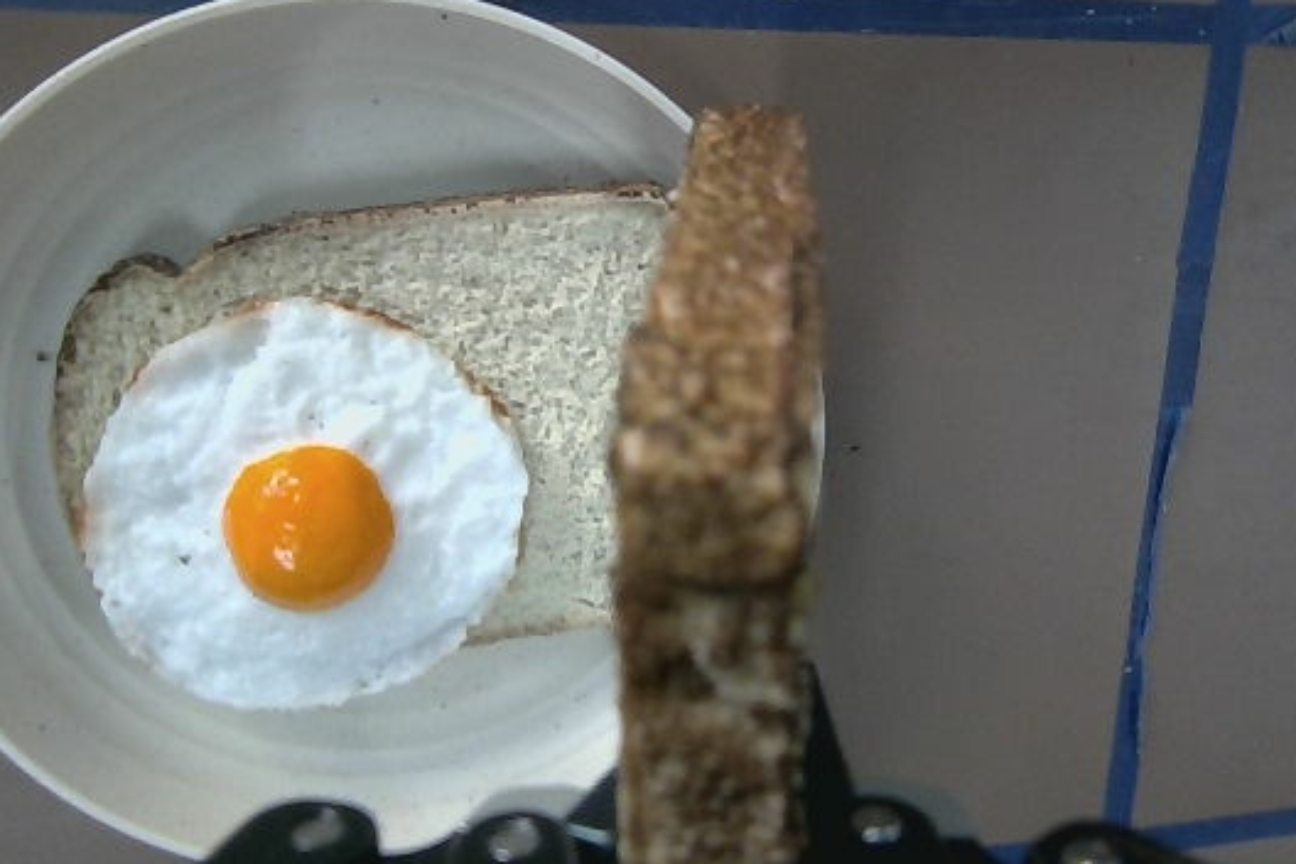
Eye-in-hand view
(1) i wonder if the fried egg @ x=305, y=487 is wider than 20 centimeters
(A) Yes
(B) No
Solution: (B)
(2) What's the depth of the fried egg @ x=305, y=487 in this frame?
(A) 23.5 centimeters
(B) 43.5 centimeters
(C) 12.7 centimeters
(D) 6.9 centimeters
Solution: (A)
